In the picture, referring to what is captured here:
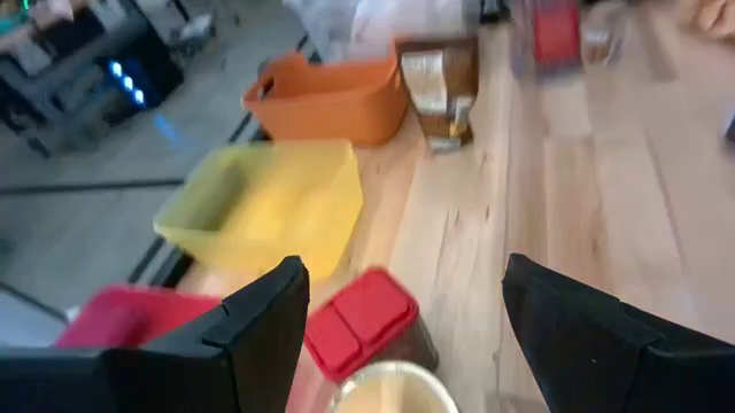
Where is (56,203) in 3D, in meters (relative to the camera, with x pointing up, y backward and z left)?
(0.049, -2.573, 2.198)

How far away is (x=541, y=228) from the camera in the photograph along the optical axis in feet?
1.050

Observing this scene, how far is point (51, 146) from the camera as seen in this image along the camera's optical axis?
334.3 cm

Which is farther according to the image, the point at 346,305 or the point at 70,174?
the point at 70,174

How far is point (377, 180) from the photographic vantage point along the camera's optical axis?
16.71 inches

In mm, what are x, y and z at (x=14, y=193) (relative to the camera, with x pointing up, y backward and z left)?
(136, -2891, 2800)

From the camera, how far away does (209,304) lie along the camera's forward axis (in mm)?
289

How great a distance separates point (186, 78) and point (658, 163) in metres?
4.001

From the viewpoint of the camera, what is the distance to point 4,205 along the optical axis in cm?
278.2

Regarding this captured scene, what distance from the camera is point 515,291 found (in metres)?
0.097

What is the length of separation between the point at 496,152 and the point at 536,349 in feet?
1.119

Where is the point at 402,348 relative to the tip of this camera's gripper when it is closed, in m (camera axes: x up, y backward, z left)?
(-0.064, -0.113, -0.009)

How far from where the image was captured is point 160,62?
3.317 meters

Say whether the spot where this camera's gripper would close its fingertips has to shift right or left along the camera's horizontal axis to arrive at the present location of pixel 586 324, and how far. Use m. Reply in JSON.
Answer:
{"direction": "right", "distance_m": 0.031}

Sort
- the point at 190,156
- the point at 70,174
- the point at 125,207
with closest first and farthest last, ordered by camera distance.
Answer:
1. the point at 125,207
2. the point at 190,156
3. the point at 70,174

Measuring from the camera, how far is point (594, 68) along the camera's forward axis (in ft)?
1.468

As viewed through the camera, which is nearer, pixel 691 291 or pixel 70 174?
pixel 691 291

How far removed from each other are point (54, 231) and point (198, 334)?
299.5 cm

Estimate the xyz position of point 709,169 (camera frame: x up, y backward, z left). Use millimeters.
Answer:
(35, -311, -285)

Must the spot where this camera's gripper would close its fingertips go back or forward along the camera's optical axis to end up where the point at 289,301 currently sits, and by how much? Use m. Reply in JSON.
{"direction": "back", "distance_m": 0.025}

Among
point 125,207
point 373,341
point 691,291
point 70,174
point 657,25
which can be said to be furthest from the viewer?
point 70,174

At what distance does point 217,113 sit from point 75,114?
134.8 centimetres

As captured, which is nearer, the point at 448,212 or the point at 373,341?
the point at 373,341

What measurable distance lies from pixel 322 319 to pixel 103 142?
3.661 meters

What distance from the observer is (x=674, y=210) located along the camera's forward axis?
295 millimetres

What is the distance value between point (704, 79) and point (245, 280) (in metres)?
0.518

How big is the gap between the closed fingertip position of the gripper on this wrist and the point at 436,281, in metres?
0.214
